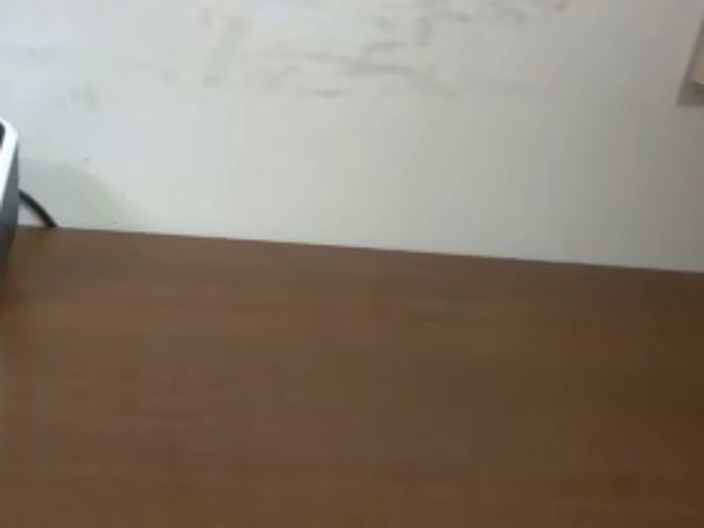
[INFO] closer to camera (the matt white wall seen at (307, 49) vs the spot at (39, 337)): spot at (39, 337)
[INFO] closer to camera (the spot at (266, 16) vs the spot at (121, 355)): spot at (121, 355)
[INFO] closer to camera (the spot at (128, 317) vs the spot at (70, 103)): spot at (128, 317)
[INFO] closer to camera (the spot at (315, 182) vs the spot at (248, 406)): spot at (248, 406)
